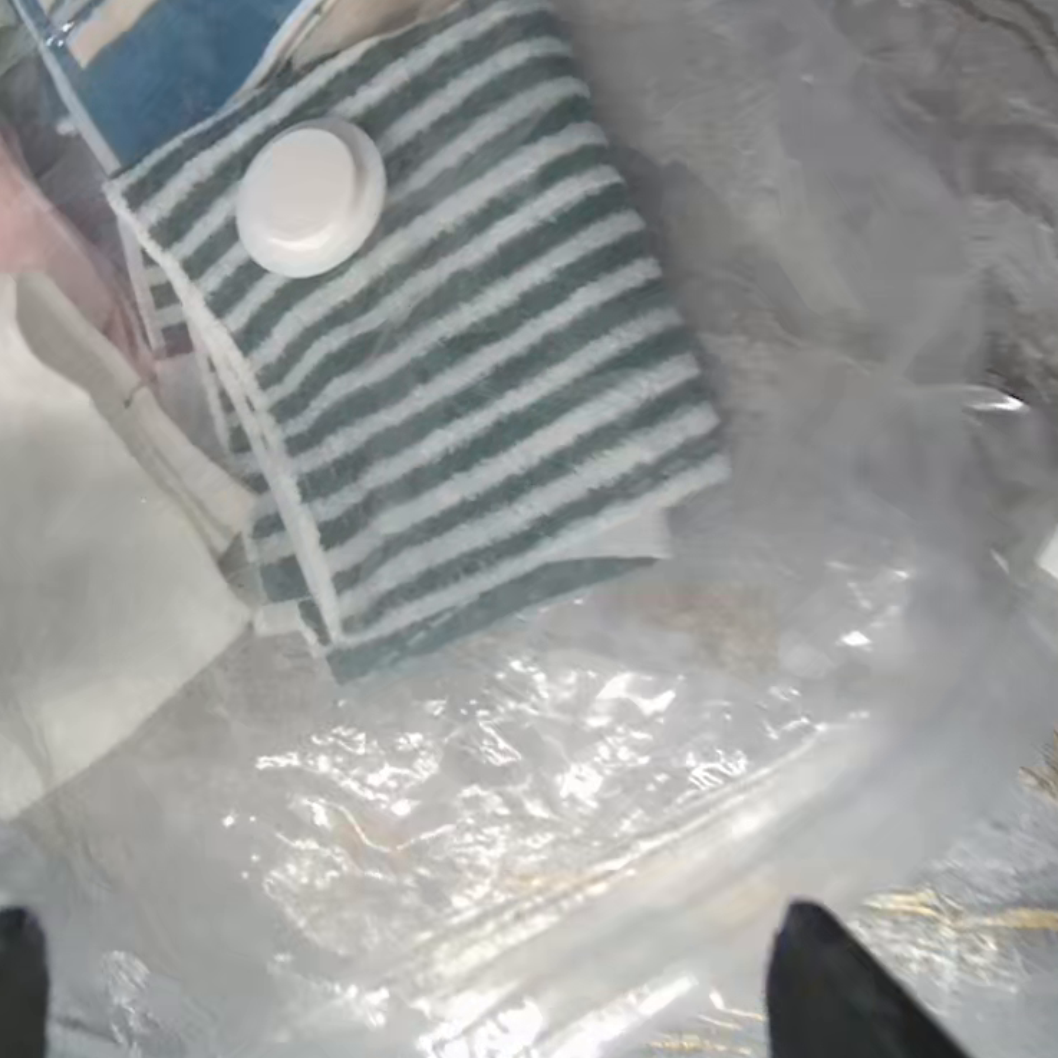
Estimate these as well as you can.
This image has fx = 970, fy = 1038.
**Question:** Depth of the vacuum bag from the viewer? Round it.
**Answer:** 14 inches

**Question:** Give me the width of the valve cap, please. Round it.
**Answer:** 2 inches

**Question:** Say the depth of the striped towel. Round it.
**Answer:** 13 inches

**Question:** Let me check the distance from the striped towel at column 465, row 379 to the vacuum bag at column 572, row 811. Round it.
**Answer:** 6 inches

